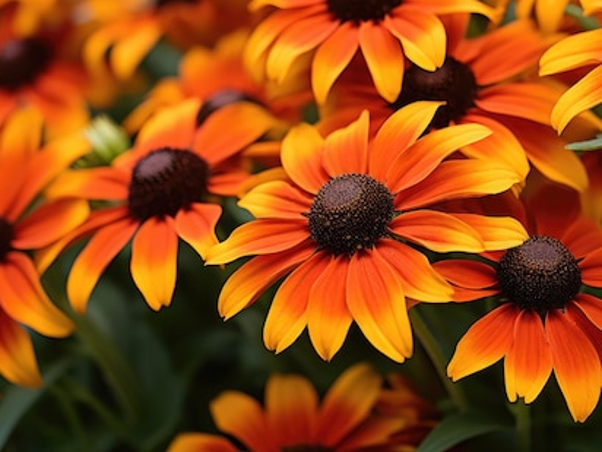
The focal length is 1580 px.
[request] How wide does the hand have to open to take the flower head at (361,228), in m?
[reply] 0.080m.
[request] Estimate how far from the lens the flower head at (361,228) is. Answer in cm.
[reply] 39.1cm.
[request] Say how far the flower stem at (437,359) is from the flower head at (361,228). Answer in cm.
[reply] 4.6cm.
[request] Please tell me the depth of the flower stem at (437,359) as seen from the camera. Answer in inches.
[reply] 16.3in.
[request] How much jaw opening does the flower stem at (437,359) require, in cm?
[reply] 0.4cm.
